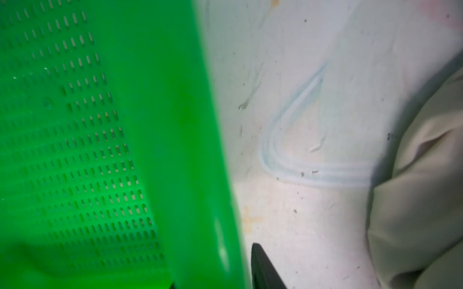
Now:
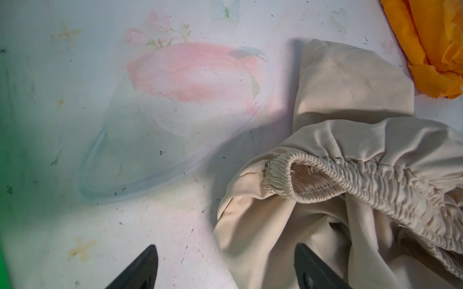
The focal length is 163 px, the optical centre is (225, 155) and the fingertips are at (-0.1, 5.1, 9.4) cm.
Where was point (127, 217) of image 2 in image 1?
[305, 208]
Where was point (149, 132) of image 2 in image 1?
[387, 96]
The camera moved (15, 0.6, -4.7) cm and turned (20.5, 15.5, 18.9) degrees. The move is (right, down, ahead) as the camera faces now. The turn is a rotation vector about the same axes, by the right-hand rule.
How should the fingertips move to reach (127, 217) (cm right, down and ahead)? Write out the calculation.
In image 1: (305, 208)
Lens distortion: small
With the camera's turn undone = (305, 208) rotated by (-20.5, -15.5, -18.9) degrees = (287, 247)
Disparity in x = 287 − 127 = 160 px
Pixels from centre = 287 − 225 = 62 px
Depth = (focal length × move right − pixels from centre × move ahead) ÷ disparity = (163 × 15 − 62 × (-4.7)) ÷ 160 = (2445 − (-291.4)) ÷ 160 = 2736.4 ÷ 160 = 17.1 cm
Right of the camera ≈ -10.3 cm
Down from the camera ≈ 6.0 cm
From the fingertips = (right, down, depth) − fingertips = (-10.3, 6.0, 17.1) − (-0.1, 5.1, 9.4) = (-10.2, 0.9, 7.7) cm
Between the fingers? no
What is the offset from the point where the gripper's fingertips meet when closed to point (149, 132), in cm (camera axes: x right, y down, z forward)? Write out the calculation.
In image 1: (387, 96)
Lens distortion: small
With the camera's turn undone = (387, 96) rotated by (-20.5, -15.5, -18.9) degrees = (296, 130)
Disparity in x = 296 − 149 = 147 px
Pixels from centre = 296 − 225 = 71 px
Depth = (focal length × move right − pixels from centre × move ahead) ÷ disparity = (163 × 15 − 71 × (-4.7)) ÷ 147 = (2445 − (-333.7)) ÷ 147 = 2778.7 ÷ 147 = 18.9 cm
Right of the camera = (x − centre x) × depth ÷ focal length = (149 − 225) × 18.9 ÷ 163 = -8.8 cm
Down from the camera = (y − centre y) × depth ÷ focal length = (132 − 155) × 18.9 ÷ 163 = -2.7 cm
From the fingertips = (right, down, depth) − fingertips = (-8.8, -2.7, 18.9) − (-0.1, 5.1, 9.4) = (-8.7, -7.8, 9.5) cm
Between the fingers? no
